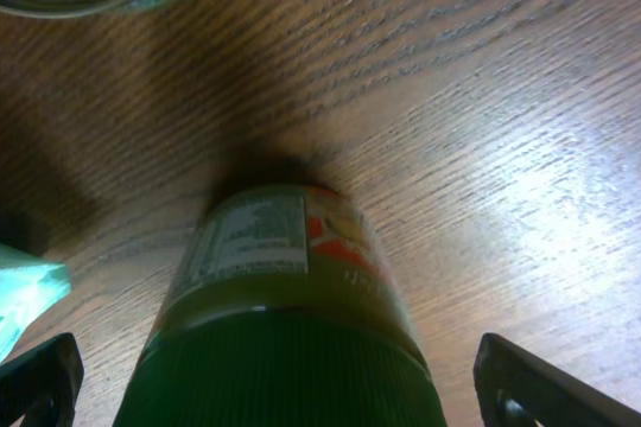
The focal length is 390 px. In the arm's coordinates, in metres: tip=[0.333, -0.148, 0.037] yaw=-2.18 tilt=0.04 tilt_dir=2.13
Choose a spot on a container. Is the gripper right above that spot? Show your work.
Container: pixel (281, 348)
Spot straight below the gripper: (282, 252)
Error right in the picture ≈ 0.002 m
Error up in the picture ≈ 0.027 m, after correcting for the viewing angle (in raw pixels, the point is below the landing spot)
Picture right, in the arm's axes = (cos(yaw), sin(yaw)) = (cos(-2.18), sin(-2.18)) = (-0.572, -0.820)
Picture up, in the arm's axes = (-sin(yaw), cos(yaw)) = (0.820, -0.572)
Move = error right × picture right + error up × picture up = 0.002 × (-0.572, -0.820) + 0.027 × (0.820, -0.572) = (0.021, -0.017) m
Goal = tip + move = (0.333, -0.148) + (0.021, -0.017) = (0.354, -0.165) m
Distance to move = √(0.021² + (-0.017)²) = 0.027 m
Lined up (within 0.02 m)? 0.027 ≥ 0.02, so no
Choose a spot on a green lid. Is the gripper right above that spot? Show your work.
Green lid: pixel (264, 368)
Spot straight below the gripper: (282, 252)
Error right in the picture ≈ -0.001 m
Error up in the picture ≈ 0.027 m, after correcting for the viewing angle (in raw pixels, the point is below the landing spot)
Picture right, in the arm's axes = (cos(yaw), sin(yaw)) = (cos(-2.18), sin(-2.18)) = (-0.572, -0.820)
Picture up, in the arm's axes = (-sin(yaw), cos(yaw)) = (0.820, -0.572)
Move = error right × picture right + error up × picture up = -0.001 × (-0.572, -0.820) + 0.027 × (0.820, -0.572) = (0.023, -0.015) m
Goal = tip + move = (0.333, -0.148) + (0.023, -0.015) = (0.356, -0.163) m
Distance to move = √(0.023² + (-0.015)²) = 0.027 m
Lined up (within 0.02 m)? 0.027 ≥ 0.02, so no
